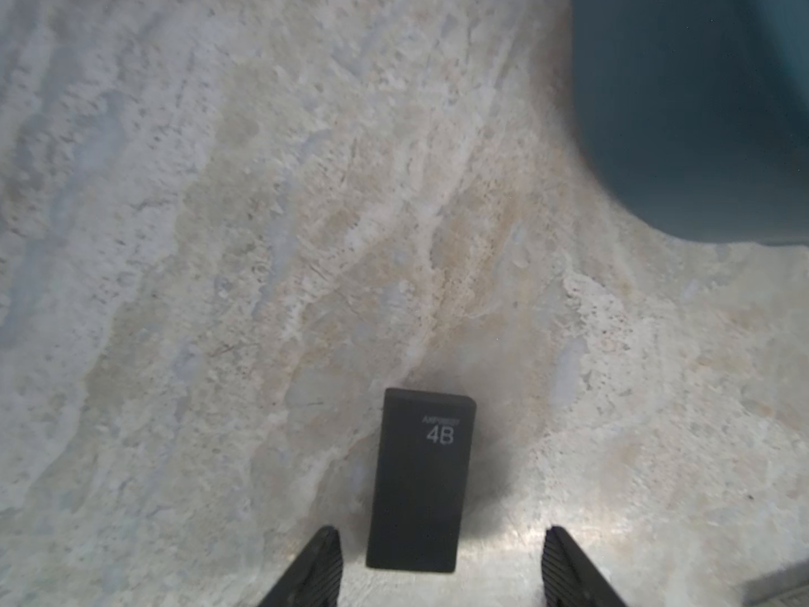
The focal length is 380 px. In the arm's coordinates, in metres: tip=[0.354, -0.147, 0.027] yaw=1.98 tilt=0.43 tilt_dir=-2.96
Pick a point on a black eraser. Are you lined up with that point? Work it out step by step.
Black eraser: at (419, 481)
Where the gripper would land: (442, 527)
Offset right in the image ≈ -0.006 m
Offset up in the image ≈ 0.012 m
Image right, in the arm's axes = (cos(yaw), sin(yaw)) = (cos(1.98), sin(1.98)) = (-0.398, 0.917)
Image up, in the arm's axes = (-sin(yaw), cos(yaw)) = (-0.917, -0.398)
Move = offset right × image right + offset up × image up = -0.006 × (-0.398, 0.917) + 0.012 × (-0.917, -0.398) = (-0.009, -0.010) m
New position = tip + move = (0.354, -0.147) + (-0.009, -0.010) = (0.345, -0.157) m
Length of the move = √((-0.009)² + (-0.010)²) = 0.013 m
Lined up (within 0.02 m)? 0.013 < 0.02, so yes
